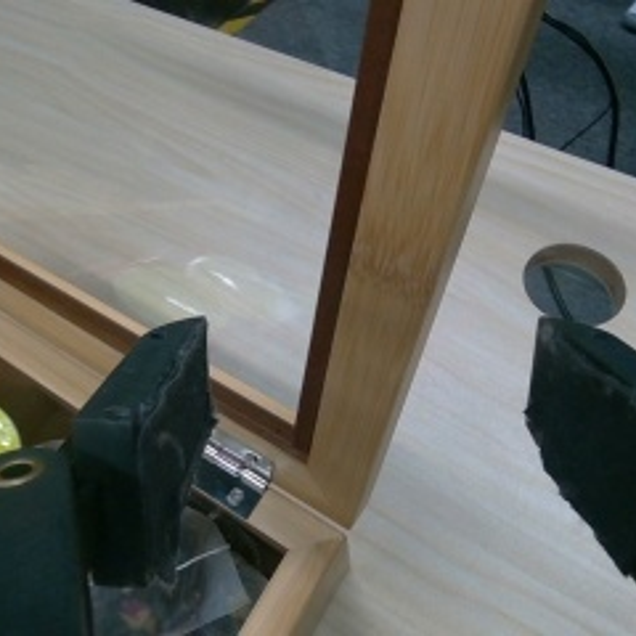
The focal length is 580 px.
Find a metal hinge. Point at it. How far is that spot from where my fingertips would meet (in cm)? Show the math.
Where the fingertips would meet: pixel (365, 351), depth ≈ 11.2 cm
Metal hinge: pixel (237, 470), depth ≈ 17.8 cm
Forward = object depth - fingertip depth = 17.8 - 11.2 = 6.6 cm
Right of the fingertips ≈ -3.4 cm
Down from the fingertips ≈ 4.1 cm
Straight-line distance = √(forward² + right² + down²) = √(6.6² + (-3.4)² + 4.1²) = 8.5 cm
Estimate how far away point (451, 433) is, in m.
0.256
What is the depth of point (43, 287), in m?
0.198
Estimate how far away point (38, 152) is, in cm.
36.1
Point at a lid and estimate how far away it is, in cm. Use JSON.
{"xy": [136, 165], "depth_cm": 35.0}
